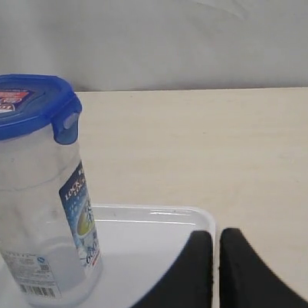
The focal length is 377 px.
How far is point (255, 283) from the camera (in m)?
0.081
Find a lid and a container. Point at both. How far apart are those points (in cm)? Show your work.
Lid: at (14, 105), depth ≈ 21.1 cm
Container: at (43, 222), depth ≈ 24.1 cm
Difference in the image plane ≈ 6.9 cm
Depth difference = 24.1 - 21.1 = 3.0 cm
Total distance = √(difference in the image plane² + depth difference²) = √(6.9² + 3.0²) = 7.5 cm
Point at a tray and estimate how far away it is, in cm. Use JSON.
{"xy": [142, 253], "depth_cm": 36.4}
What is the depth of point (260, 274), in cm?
8.6
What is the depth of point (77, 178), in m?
0.250
